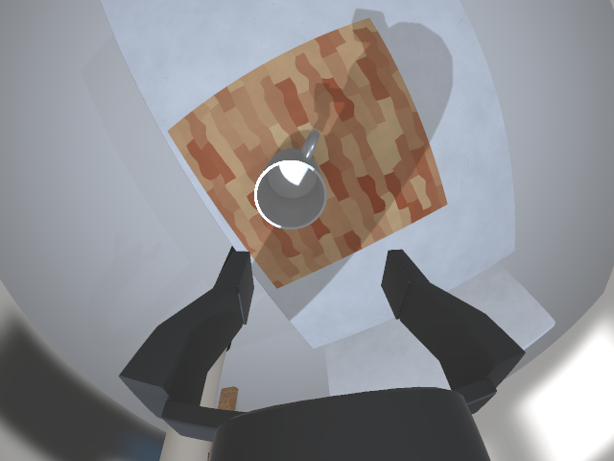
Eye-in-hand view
Operator: Can you see whether the spot at pixel (270, 278) or the mug at (292, 187) is farther from the camera?
Robot: spot at pixel (270, 278)
Operator: How far is the mug at (292, 187) from the spot at pixel (129, 22) (cm)?
Robot: 42.4
Operator: When you look at this photo, can you tell me which of the two, the spot at pixel (229, 403) or the spot at pixel (324, 320), is positioned farther away from the camera that took it?
Robot: spot at pixel (229, 403)
Operator: Please tell me the depth of the spot at pixel (263, 295) as seen from the camera. Use cm.
Robot: 148.3
Operator: How far would I have to move to get from the spot at pixel (270, 278) to the spot at pixel (269, 147) in a straight line (cm)?
Robot: 23.5
Operator: I'd like the distance from the camera to the spot at pixel (155, 28). Use cm.
Robot: 24.6
Operator: Depth to the spot at pixel (129, 22), please. Use cm.
Robot: 23.0
Operator: Estimate how far from the lens the spot at pixel (269, 147) is. Use cm.
Robot: 34.9
